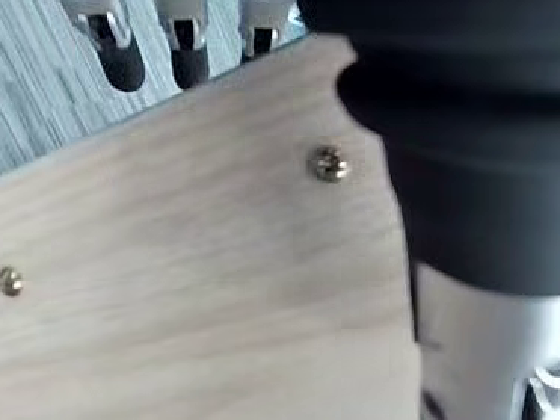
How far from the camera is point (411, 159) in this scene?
5.8 cm

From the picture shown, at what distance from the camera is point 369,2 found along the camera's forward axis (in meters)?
0.048

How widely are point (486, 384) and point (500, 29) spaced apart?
0.149 ft

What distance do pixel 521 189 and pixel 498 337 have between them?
2.0cm

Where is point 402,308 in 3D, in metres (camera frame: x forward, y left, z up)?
(0.101, -0.026, -0.021)

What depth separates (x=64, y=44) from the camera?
1.228 m

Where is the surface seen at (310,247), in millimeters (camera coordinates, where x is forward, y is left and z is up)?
(94, -6, -7)

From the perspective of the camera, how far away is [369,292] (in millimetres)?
98

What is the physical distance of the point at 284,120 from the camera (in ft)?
0.271

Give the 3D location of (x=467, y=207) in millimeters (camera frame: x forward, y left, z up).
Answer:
(54, -21, 0)

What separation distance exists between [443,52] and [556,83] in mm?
11

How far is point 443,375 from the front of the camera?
0.223 ft

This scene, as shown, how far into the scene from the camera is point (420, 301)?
0.067 meters

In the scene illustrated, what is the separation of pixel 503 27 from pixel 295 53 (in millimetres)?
42

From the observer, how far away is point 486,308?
5.9 centimetres

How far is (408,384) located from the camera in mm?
103

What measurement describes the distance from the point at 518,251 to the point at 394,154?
18mm
